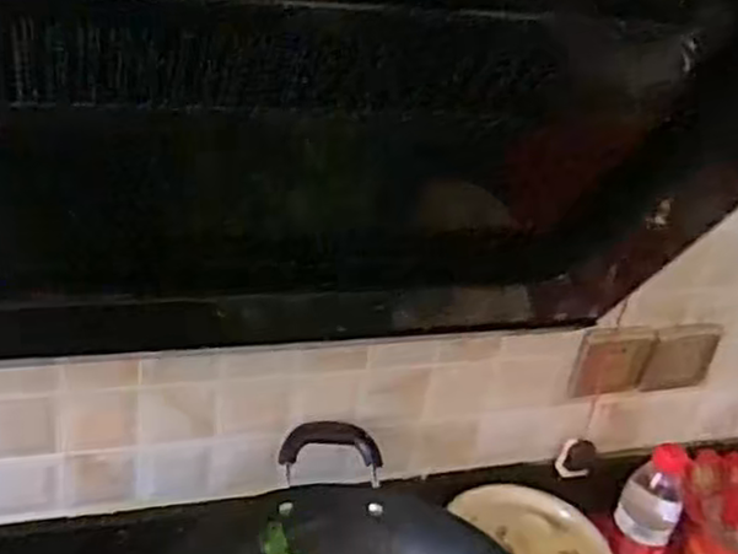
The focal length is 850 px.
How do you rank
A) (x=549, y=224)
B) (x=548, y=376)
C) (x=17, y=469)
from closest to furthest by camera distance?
(x=549, y=224)
(x=17, y=469)
(x=548, y=376)

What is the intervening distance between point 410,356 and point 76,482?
0.355 meters

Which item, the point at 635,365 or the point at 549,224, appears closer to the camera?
the point at 549,224

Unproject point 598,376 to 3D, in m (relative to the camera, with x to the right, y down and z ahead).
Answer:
(0.255, 0.110, 0.983)

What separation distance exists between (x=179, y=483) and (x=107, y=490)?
0.071 meters

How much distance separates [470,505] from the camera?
37.71 inches

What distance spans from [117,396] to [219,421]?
10.3 cm

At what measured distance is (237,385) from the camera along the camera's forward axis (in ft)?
2.788

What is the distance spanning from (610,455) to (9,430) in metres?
0.672

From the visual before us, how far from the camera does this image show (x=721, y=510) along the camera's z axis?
1.065m

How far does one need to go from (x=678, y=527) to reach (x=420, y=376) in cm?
38.7

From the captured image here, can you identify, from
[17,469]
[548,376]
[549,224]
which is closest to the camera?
[549,224]

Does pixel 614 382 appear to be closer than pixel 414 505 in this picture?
No

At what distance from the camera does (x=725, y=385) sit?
3.572 ft

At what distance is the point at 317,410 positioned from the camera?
87.2cm

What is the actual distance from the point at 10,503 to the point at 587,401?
2.058 ft

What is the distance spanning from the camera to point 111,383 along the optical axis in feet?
2.661

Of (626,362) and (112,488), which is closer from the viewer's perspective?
(112,488)

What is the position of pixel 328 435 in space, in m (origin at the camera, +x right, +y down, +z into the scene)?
(-0.042, 0.156, 0.854)

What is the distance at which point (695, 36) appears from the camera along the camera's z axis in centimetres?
56.6

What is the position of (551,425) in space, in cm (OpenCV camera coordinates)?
(20.6, 16.8, 100.0)

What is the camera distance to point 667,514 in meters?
1.029

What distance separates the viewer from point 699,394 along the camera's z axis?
106.7cm
